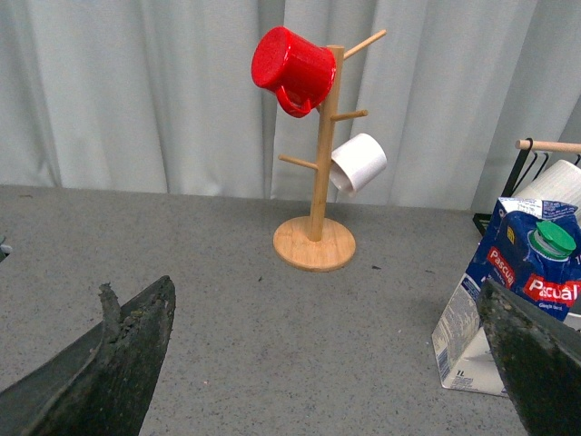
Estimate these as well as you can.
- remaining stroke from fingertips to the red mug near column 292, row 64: 32.4cm
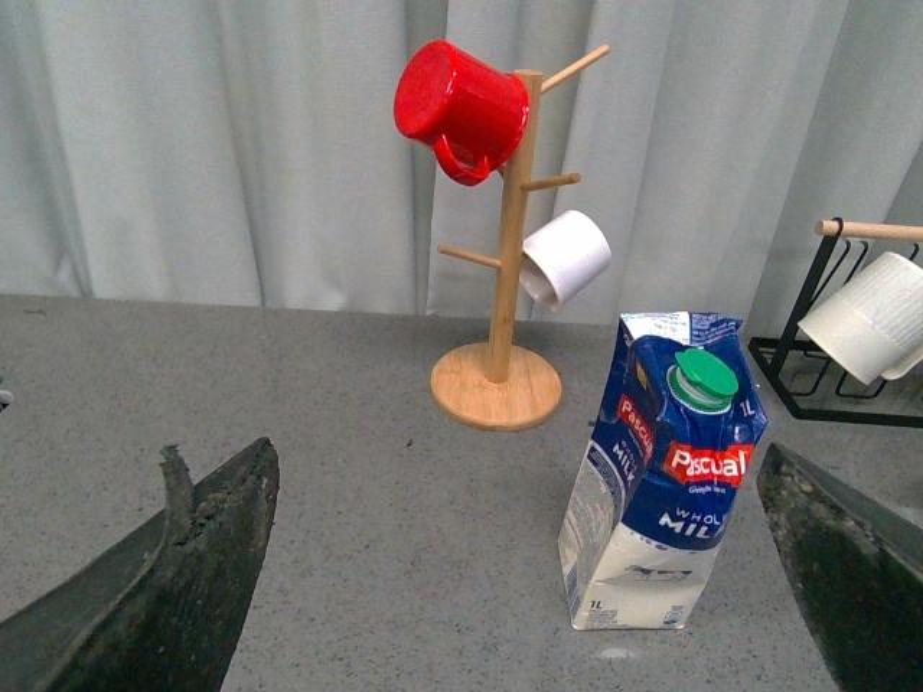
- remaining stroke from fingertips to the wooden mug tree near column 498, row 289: 39.7cm
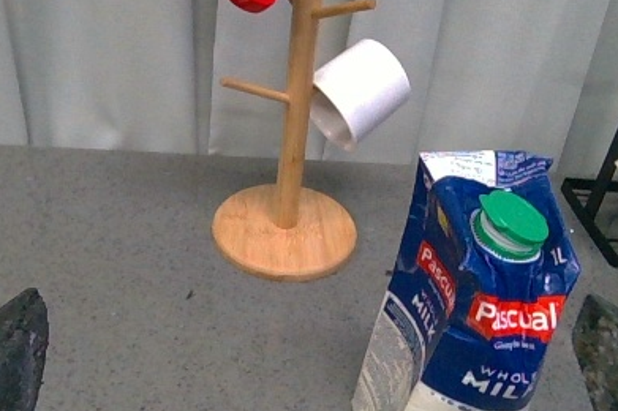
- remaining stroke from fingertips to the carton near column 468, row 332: 13.5cm
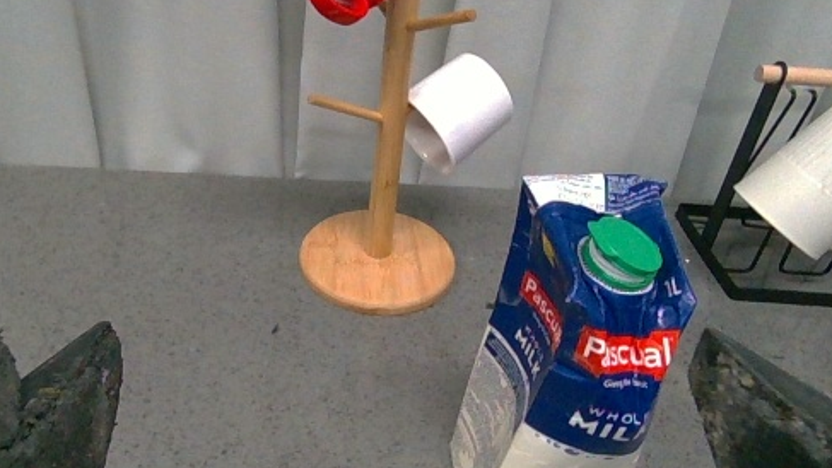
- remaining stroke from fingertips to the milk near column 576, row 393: 13.3cm
